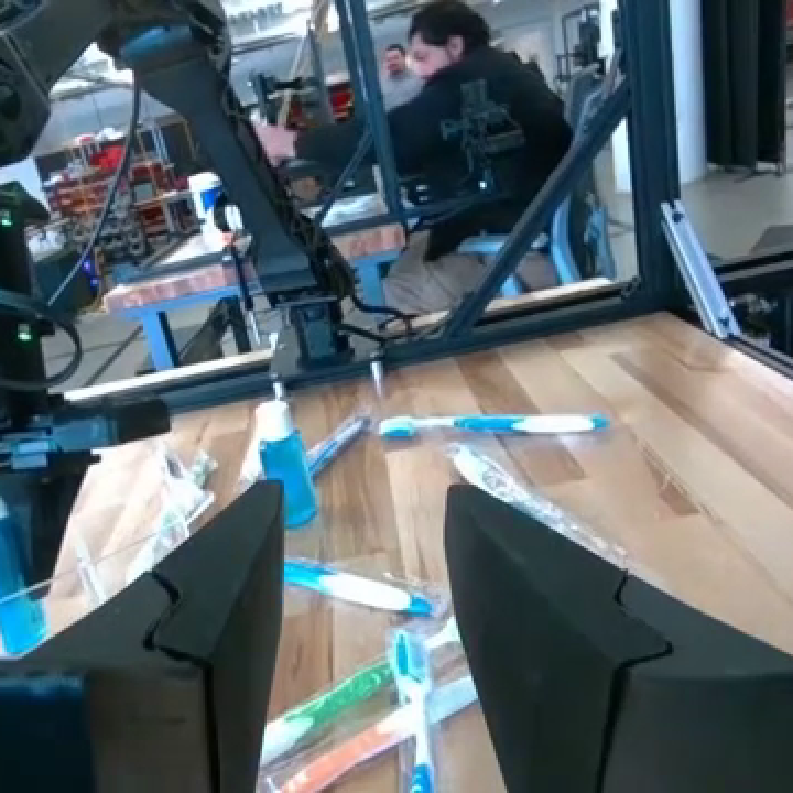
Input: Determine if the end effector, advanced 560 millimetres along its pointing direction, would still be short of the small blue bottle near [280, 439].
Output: no
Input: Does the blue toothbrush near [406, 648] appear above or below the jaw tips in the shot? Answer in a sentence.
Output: The blue toothbrush near [406, 648] appears below the jaw tips in the shot.
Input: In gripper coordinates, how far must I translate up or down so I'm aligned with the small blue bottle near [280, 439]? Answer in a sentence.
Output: Shift 133 millimetres down.
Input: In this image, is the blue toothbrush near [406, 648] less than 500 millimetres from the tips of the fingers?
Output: yes
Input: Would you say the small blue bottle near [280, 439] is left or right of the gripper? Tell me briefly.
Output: Left for the small blue bottle near [280, 439].
